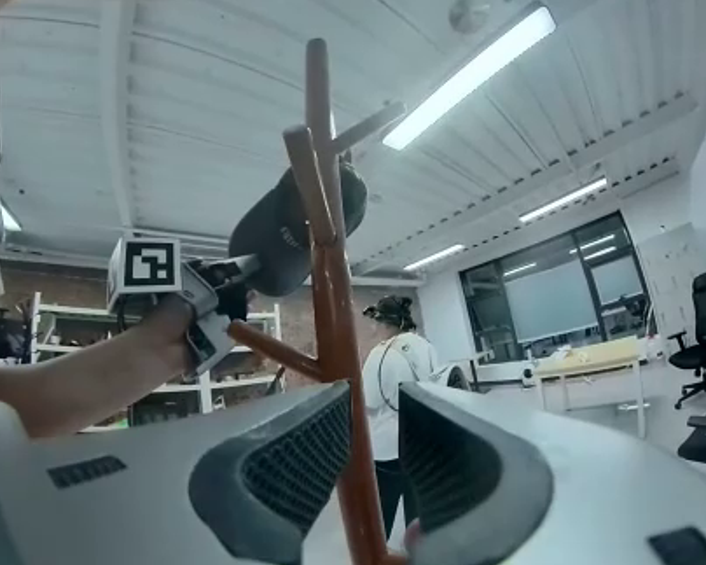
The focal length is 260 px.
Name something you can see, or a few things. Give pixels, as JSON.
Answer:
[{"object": "cap", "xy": [296, 221]}, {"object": "pole", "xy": [334, 376]}]

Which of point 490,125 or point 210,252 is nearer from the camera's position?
point 490,125

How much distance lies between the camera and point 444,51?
3.977ft

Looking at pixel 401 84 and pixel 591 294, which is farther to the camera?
pixel 591 294

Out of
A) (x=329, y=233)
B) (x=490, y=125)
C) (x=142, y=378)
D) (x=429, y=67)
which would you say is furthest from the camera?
(x=490, y=125)

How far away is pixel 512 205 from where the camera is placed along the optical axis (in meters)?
3.32

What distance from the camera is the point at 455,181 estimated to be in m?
2.70

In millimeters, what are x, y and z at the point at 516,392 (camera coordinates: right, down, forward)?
(2768, 1961, 3947)

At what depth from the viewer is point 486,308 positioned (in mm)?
5088

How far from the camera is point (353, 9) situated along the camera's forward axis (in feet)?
3.15

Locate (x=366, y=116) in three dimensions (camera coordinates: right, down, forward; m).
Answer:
(0.085, -1.233, 1.731)

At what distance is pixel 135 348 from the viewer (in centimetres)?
24.4

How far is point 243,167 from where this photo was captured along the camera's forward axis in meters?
2.14

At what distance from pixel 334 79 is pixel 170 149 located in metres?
1.44

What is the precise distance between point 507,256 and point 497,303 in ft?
3.23

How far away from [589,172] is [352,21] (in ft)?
11.46

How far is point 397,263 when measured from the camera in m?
5.12

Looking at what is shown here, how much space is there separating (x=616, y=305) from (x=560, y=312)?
3.304 feet
